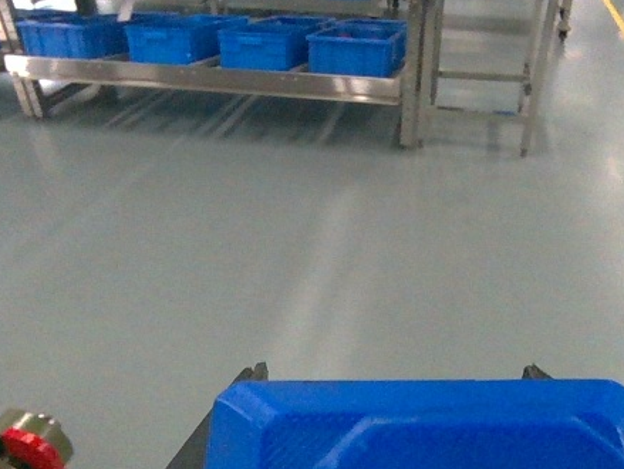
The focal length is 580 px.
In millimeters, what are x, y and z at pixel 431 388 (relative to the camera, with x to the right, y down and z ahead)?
(14, 18, 65)

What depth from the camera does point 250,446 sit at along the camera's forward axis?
0.063 metres

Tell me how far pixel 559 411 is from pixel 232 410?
37mm

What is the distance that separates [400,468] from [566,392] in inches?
0.86

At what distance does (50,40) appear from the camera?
272.0 cm

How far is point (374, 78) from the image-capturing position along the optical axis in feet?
7.870

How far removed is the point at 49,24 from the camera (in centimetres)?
268.8

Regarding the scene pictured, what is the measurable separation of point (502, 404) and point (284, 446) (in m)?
0.025

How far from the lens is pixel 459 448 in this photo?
0.059 m

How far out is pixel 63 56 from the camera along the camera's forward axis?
2.741 m

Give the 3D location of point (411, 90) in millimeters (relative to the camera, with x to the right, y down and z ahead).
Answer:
(437, -627, 2518)

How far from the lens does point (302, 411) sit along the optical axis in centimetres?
6.5

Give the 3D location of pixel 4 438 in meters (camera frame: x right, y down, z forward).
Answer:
(-0.224, 0.150, 0.424)

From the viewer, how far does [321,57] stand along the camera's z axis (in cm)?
243.5

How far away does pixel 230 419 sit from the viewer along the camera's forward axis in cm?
6.7
